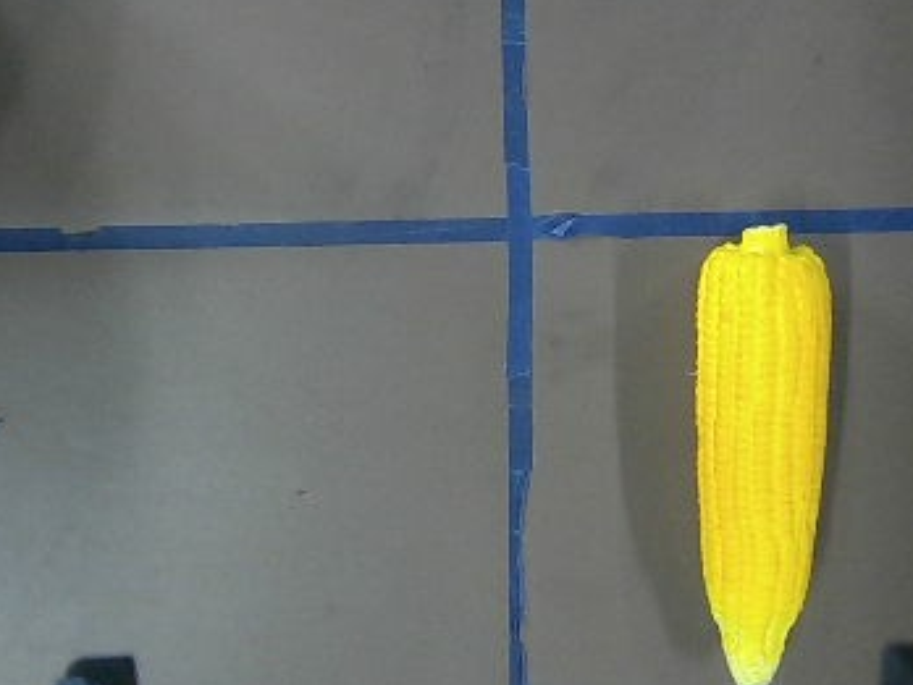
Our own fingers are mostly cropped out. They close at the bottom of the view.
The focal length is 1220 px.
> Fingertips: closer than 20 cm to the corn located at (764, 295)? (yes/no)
no
